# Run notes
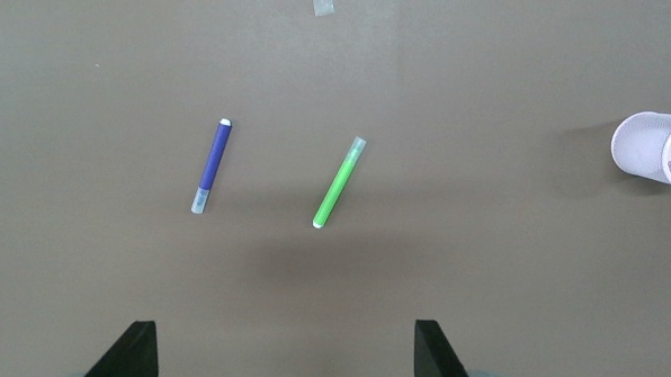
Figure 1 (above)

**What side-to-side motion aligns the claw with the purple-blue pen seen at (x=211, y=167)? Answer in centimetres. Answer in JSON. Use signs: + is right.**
{"right_cm": -12.6}

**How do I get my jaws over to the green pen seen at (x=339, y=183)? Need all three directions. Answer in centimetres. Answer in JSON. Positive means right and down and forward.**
{"right_cm": 4.2, "down_cm": -0.3, "forward_cm": 40.4}

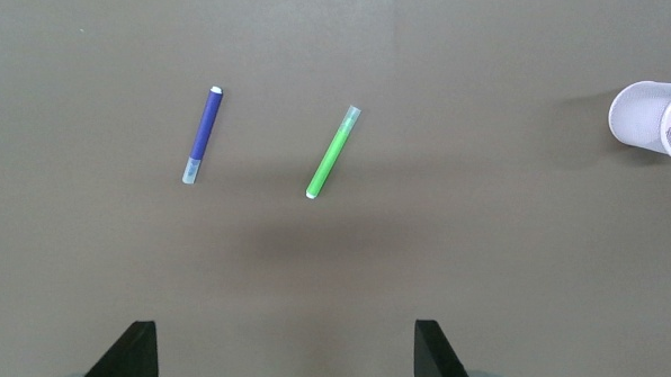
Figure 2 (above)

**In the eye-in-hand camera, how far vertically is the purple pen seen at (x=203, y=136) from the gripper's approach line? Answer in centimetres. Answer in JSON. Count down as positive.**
{"down_cm": -6.4}

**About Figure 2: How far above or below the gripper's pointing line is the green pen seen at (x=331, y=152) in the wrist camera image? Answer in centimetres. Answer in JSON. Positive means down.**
{"down_cm": -4.4}

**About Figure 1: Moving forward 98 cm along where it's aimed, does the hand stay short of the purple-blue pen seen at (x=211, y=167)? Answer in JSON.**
{"result": false}

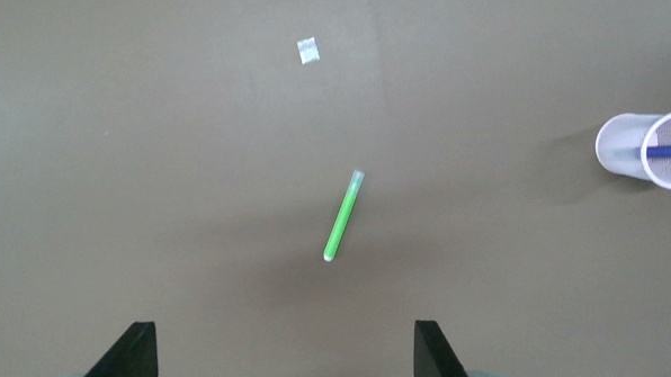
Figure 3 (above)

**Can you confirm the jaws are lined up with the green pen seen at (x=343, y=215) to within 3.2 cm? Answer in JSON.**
{"result": false}

